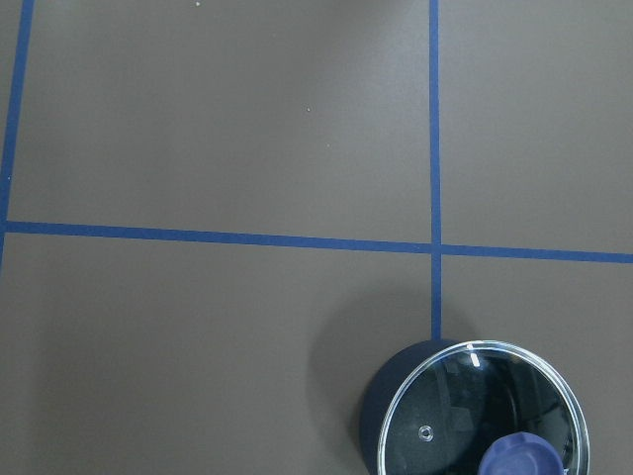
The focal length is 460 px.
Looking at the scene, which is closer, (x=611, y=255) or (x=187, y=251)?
(x=187, y=251)

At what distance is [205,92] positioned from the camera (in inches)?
17.41

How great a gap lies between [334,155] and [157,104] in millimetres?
175

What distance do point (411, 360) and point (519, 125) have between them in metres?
0.276

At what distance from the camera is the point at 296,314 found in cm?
43.2

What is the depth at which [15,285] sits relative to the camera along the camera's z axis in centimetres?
40.0

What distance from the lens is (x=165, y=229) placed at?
1.390 feet

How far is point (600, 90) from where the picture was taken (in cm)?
50.3

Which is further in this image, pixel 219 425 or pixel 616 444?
pixel 616 444

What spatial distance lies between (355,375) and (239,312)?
12.4cm

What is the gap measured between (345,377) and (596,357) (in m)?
0.263

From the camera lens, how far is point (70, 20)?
1.415ft

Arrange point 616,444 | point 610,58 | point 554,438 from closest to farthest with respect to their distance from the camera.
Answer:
point 554,438 < point 616,444 < point 610,58

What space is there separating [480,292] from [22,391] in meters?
0.429

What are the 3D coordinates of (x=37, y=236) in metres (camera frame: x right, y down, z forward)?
(-0.248, -0.003, 0.407)

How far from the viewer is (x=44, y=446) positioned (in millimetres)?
390

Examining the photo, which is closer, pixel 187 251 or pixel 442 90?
pixel 187 251

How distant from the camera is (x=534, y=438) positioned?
314mm

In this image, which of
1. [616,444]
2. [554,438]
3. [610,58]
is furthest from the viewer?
[610,58]

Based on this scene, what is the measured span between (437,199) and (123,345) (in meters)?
0.328

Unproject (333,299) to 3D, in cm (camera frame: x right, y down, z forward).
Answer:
(1.7, 5.7, 43.9)

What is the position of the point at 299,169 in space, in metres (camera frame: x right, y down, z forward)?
(-0.017, -0.068, 0.447)

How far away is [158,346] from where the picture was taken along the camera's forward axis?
411 mm
